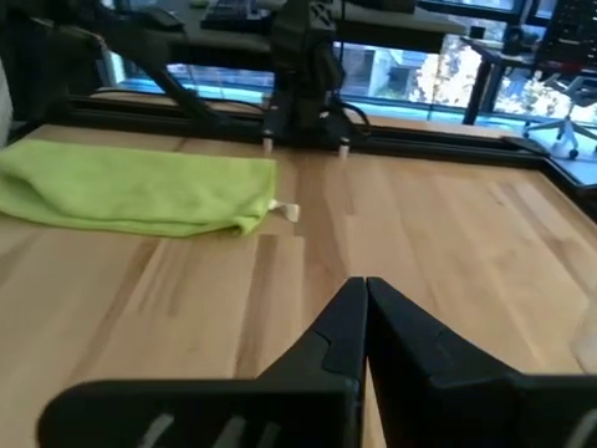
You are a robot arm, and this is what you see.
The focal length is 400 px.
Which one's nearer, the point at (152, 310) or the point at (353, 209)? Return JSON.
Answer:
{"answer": "point at (152, 310)"}
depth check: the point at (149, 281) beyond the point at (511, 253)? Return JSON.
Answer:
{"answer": false}
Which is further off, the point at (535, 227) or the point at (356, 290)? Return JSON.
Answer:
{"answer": "point at (535, 227)"}
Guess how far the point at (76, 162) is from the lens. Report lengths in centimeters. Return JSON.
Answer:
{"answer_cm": 46.8}
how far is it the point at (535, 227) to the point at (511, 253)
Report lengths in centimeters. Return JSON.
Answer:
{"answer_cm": 8.0}
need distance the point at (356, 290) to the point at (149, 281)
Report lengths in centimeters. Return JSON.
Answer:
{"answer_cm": 27.4}
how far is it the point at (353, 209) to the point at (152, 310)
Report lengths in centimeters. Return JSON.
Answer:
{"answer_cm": 24.1}
